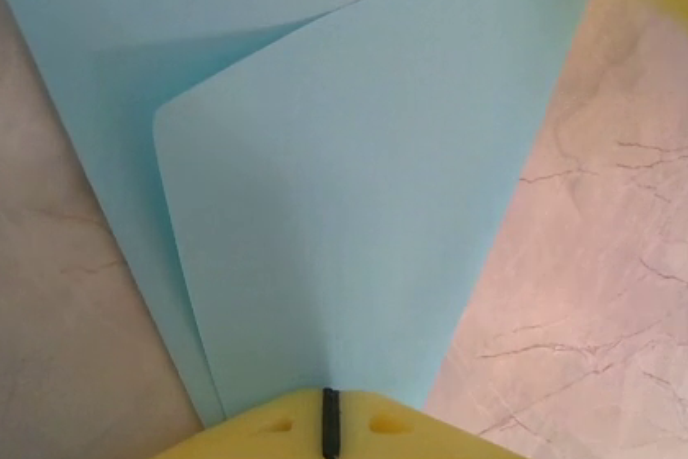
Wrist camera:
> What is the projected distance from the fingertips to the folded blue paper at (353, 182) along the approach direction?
0.011 meters
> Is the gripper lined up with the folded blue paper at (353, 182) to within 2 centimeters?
no
